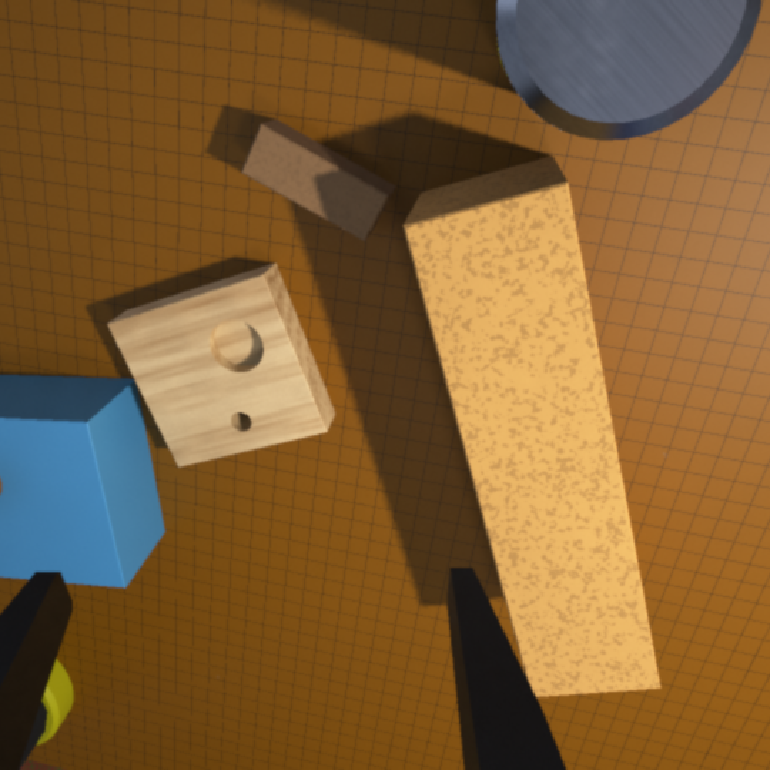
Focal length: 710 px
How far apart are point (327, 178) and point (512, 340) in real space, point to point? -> approx. 9.9 centimeters
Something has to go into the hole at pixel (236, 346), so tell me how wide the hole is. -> approx. 2.6 centimeters
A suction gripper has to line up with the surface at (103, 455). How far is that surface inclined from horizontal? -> approx. 89 deg
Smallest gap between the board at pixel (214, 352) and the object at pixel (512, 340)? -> approx. 6.9 centimeters
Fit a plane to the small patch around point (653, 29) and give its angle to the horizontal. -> approx. 0 deg
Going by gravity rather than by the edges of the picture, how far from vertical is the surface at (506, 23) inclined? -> approx. 45 deg
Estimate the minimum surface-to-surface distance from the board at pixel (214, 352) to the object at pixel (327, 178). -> approx. 3.6 centimeters
